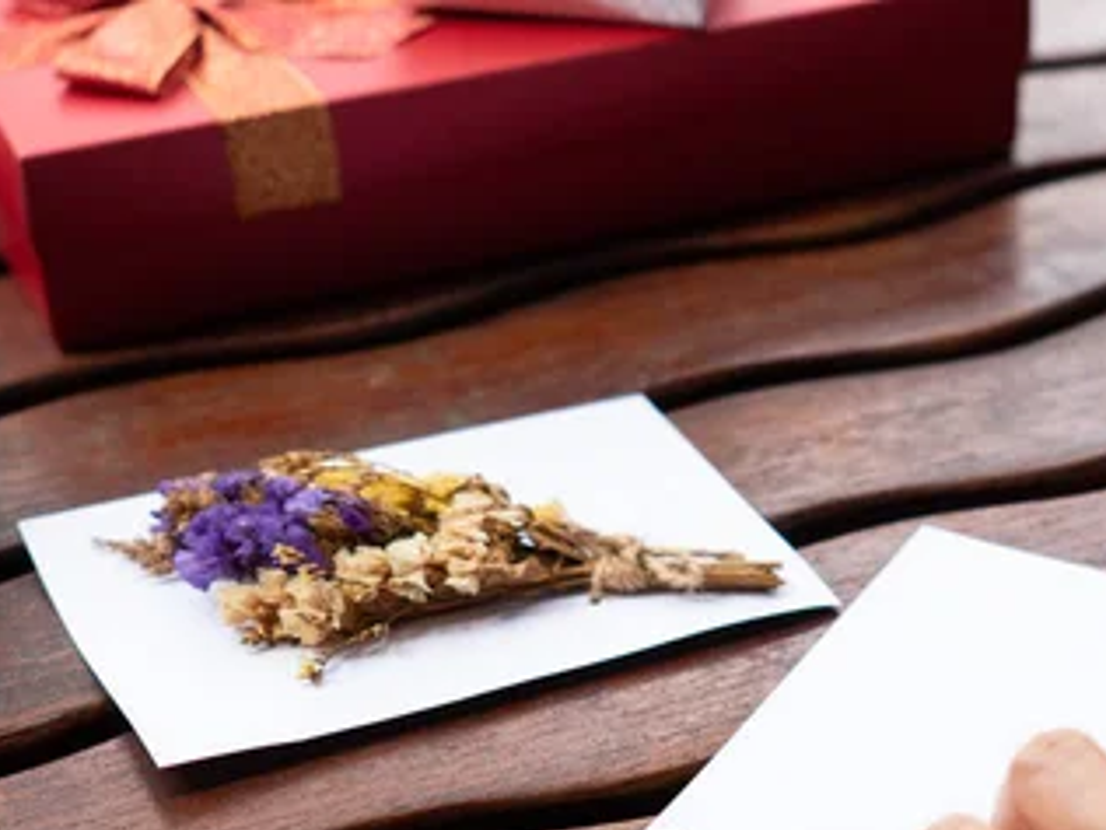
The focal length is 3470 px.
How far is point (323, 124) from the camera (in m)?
0.763
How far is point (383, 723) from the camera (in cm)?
64.6
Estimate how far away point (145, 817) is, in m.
0.626
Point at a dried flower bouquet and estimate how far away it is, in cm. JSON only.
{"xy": [390, 551], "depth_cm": 66.8}
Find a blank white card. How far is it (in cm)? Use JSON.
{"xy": [988, 698], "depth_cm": 65.7}
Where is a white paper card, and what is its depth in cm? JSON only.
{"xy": [435, 653], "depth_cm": 66.2}
